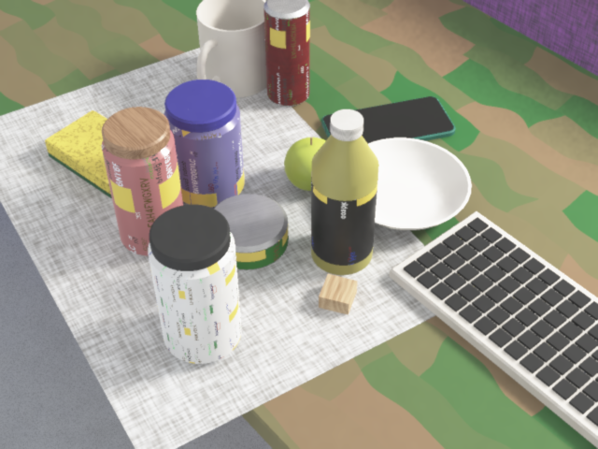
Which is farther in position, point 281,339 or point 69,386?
point 69,386

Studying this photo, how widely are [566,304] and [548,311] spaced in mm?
20

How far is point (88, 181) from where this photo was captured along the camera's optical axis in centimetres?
104.5

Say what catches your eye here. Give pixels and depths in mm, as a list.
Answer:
- jar [195,282]: 785 mm
- block [337,294]: 910 mm

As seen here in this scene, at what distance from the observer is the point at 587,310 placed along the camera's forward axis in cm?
89.5

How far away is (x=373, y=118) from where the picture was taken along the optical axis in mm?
1114

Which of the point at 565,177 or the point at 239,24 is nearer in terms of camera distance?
the point at 565,177

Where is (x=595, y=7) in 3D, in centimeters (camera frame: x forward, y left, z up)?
(123.4, -39.6, 28.9)

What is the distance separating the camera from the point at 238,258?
3.080ft

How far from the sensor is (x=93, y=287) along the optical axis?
3.087 feet

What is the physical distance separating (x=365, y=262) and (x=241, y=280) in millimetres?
129

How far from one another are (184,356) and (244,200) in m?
0.19

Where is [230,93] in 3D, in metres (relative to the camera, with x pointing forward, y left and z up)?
(0.965, 0.072, 0.137)

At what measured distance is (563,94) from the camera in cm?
115.8

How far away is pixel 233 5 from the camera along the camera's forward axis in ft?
3.81

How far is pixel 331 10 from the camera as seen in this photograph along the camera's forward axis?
129.4 centimetres

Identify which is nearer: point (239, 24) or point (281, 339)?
point (281, 339)

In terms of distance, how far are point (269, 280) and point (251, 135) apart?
23.1 centimetres
